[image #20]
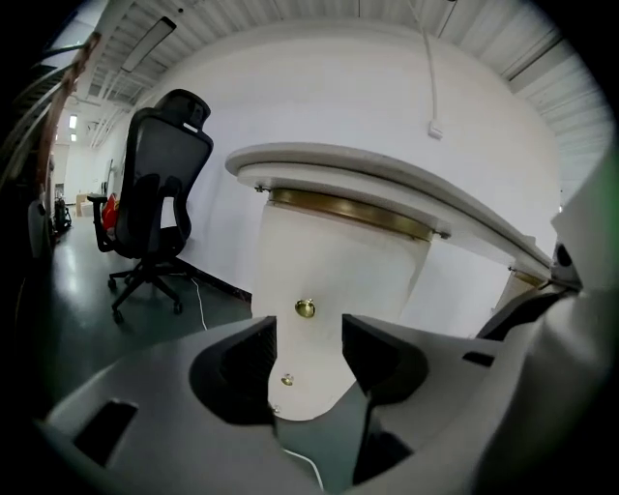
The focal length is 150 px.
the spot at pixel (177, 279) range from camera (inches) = 34.8
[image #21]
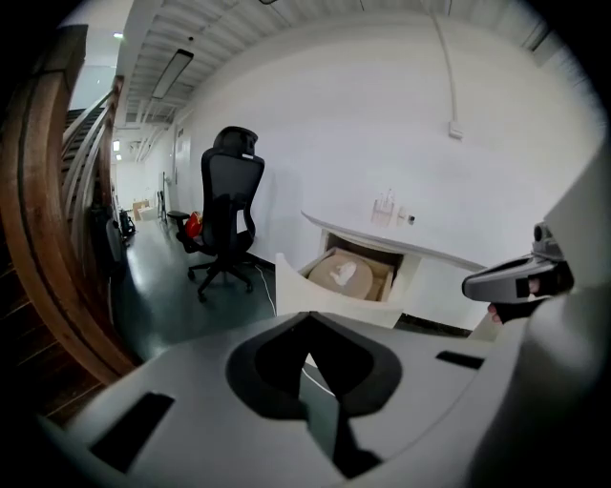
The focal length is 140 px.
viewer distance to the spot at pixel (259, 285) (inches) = 46.3
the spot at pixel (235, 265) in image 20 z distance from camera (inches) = 34.9
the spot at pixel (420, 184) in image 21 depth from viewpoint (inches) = 25.9
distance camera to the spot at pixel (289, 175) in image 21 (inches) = 40.3
